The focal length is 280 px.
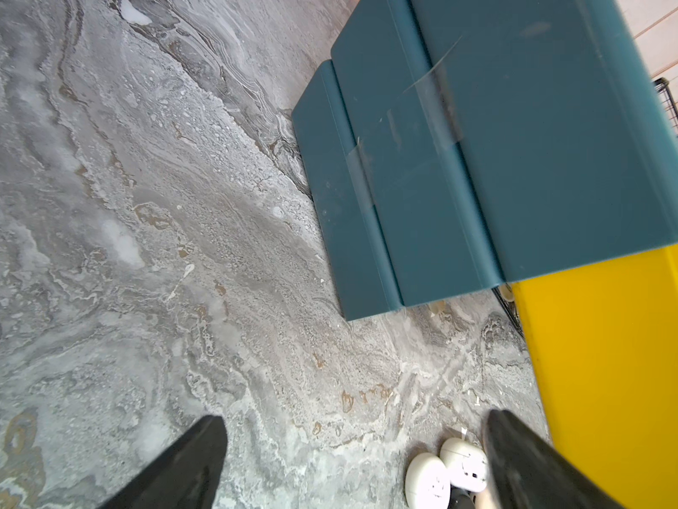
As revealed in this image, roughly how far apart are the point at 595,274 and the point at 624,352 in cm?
3.0

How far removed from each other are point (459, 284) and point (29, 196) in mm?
249

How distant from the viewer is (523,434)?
0.075 metres

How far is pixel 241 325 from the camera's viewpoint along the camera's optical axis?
0.702 ft

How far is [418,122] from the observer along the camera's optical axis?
0.170 metres

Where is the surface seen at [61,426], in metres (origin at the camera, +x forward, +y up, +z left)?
(0.152, -0.082, 0.141)

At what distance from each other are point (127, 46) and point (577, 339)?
0.340 m

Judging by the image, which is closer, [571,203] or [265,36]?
[571,203]

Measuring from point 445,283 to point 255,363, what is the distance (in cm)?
14.4

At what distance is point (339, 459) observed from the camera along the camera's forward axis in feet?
0.735

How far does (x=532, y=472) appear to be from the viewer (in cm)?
6.7

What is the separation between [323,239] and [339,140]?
8.7 centimetres

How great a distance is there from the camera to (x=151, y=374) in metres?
0.178

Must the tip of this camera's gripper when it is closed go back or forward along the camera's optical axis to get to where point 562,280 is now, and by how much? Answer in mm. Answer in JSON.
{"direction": "forward", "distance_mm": 28}

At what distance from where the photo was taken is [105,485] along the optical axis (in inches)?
6.05

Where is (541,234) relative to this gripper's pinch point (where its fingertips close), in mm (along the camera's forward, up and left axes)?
(31, 61, -87)

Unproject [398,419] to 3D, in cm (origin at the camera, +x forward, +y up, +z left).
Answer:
(26.5, -14.7, -5.8)

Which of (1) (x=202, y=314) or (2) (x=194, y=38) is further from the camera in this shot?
(2) (x=194, y=38)

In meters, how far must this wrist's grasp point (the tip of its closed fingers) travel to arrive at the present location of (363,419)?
0.173

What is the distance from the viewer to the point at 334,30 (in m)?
0.386

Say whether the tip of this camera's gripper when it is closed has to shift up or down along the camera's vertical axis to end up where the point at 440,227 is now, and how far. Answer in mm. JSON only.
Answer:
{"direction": "up", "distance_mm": 67}

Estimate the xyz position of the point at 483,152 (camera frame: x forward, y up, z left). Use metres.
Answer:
(0.142, 0.049, -0.074)

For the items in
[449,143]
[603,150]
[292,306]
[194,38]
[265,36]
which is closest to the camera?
[603,150]

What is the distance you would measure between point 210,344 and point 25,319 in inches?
3.54

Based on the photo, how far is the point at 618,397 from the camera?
109 mm

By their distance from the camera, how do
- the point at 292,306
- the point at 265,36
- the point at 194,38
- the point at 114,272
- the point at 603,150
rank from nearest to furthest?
the point at 603,150 → the point at 114,272 → the point at 292,306 → the point at 194,38 → the point at 265,36
